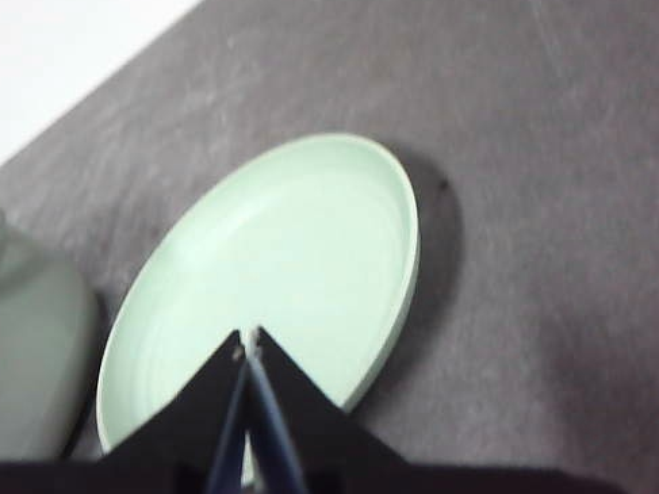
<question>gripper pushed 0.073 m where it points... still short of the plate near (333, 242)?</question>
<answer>Yes</answer>
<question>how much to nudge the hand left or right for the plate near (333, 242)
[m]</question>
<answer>0.043 m right</answer>
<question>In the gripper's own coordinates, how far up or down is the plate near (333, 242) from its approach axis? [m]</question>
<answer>0.047 m down</answer>
